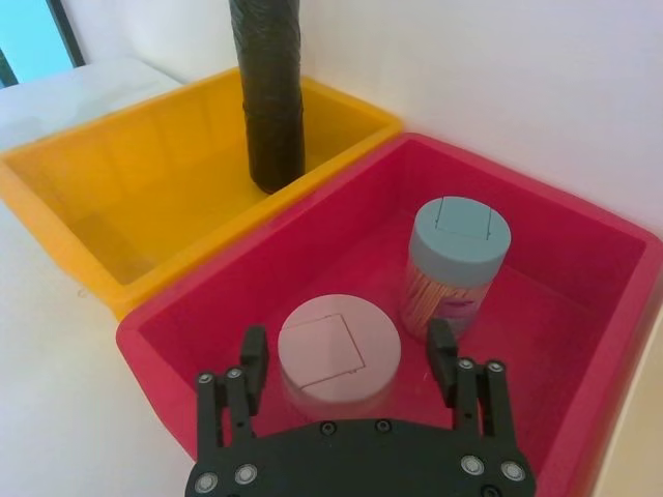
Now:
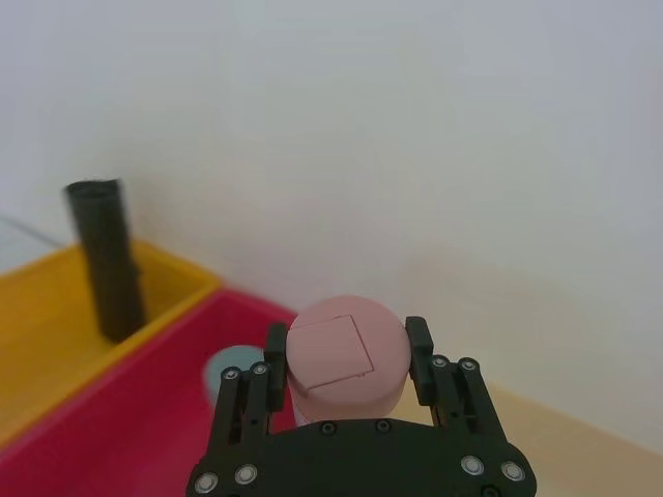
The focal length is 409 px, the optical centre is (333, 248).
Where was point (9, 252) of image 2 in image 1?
[149, 92]
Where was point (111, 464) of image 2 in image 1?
[278, 327]
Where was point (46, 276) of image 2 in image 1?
[192, 109]
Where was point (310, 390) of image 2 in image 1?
moved
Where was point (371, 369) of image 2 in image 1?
moved
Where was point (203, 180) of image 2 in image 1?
out of view
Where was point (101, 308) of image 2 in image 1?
[257, 146]
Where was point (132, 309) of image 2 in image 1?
[292, 150]
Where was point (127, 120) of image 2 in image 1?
out of view
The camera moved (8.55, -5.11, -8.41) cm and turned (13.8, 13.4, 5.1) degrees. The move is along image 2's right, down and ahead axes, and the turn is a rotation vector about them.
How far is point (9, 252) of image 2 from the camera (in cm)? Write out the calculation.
Same point in image 1: (149, 92)
Lens distortion: small
With the camera's turn undone = (149, 92) rotated by (-13.8, -13.4, -5.1) degrees = (23, 205)
Disparity in y = 205 − 252 = -47 px
Pixels from centre = 205 − 248 = -43 px
Depth = (focal length × move down − pixels from centre × move ahead) / disparity = (409 × (-5.11) − (-43) × (-8.41)) / (-47) = (-2089.99 − 361.63) / (-47) = -2451.62 / (-47) = 52.2 cm
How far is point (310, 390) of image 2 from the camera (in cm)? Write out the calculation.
Same point in image 1: it moved, so can't triangulate
Depth by eye ≈ 15.1 cm
